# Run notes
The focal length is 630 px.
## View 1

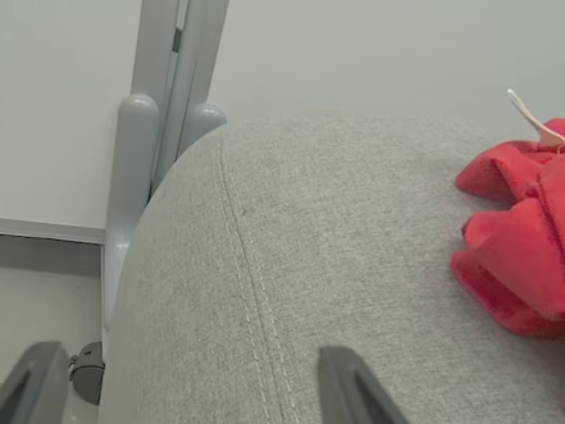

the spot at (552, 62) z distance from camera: 0.71m.
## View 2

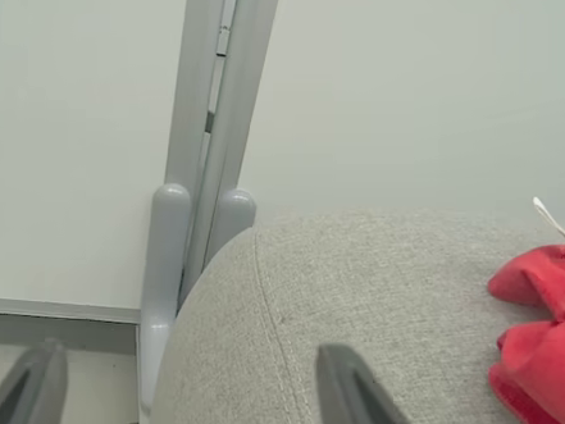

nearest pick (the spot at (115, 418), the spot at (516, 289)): The spot at (516, 289).
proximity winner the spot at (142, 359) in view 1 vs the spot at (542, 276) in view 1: The spot at (542, 276) in view 1.
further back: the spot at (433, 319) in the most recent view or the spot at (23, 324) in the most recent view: The spot at (23, 324) in the most recent view.
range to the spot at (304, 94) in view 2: 0.64m.
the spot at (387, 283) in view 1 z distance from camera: 0.23m.
